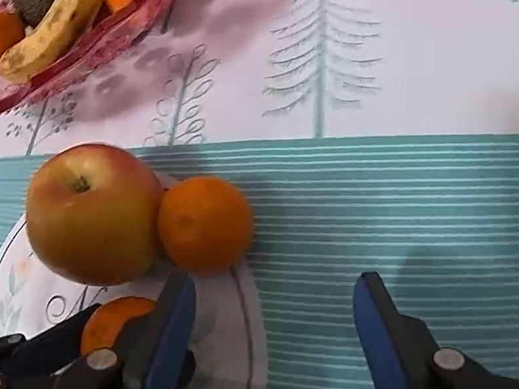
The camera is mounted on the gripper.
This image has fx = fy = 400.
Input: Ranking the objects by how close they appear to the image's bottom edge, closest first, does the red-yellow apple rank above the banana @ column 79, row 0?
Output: yes
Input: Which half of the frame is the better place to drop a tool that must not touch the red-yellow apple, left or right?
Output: right
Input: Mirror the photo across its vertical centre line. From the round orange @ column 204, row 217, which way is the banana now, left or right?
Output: right
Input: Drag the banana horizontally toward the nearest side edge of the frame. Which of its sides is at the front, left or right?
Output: left
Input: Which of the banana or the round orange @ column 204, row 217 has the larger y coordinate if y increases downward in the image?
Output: the round orange
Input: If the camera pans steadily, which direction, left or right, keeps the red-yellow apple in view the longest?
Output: left
